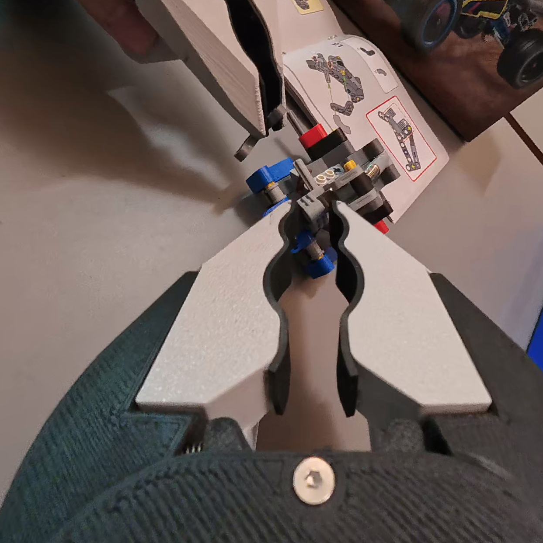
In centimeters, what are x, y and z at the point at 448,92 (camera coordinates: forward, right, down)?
(26.0, 14.7, -14.9)

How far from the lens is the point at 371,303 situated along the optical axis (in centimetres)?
8.3

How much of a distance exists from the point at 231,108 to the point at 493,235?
0.743 feet

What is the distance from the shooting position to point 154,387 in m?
0.072

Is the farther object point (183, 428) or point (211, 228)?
point (211, 228)

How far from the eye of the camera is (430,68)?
25.6 cm

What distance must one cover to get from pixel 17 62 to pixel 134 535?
0.192m

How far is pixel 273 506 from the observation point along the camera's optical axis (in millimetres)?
51

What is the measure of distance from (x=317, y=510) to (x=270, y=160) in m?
0.176

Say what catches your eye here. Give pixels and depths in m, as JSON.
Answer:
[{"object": "light grey connector", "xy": [314, 209], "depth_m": 0.146}]

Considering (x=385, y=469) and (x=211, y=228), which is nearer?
(x=385, y=469)

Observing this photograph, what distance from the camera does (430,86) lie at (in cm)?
26.6

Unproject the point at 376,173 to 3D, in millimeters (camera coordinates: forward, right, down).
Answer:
(158, 51, -47)

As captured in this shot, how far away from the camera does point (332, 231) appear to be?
0.401ft

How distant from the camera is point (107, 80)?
0.174m

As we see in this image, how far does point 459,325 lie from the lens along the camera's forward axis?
0.249 ft
